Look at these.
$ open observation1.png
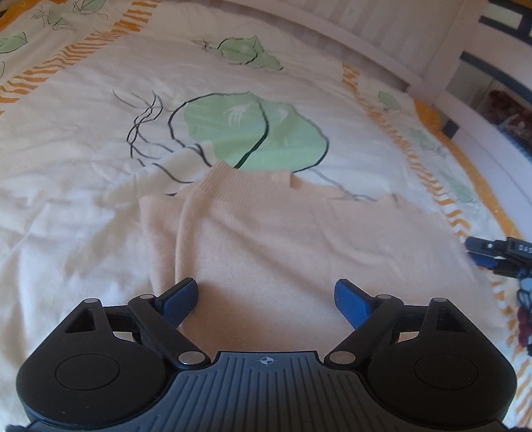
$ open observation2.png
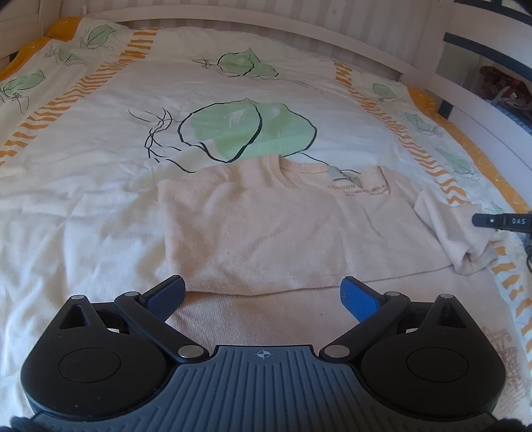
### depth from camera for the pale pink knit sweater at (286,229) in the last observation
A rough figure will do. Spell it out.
Eight inches.

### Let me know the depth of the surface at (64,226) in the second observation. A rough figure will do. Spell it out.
Seven inches.

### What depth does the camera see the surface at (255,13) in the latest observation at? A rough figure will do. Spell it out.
Twenty-nine inches.

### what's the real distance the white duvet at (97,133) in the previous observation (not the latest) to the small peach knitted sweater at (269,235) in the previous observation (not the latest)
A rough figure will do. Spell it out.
Eight inches.

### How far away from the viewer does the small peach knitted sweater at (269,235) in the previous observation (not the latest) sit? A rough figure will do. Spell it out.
Eight inches.

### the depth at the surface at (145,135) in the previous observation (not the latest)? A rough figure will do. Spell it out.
Ten inches.

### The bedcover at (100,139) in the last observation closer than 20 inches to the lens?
Yes.

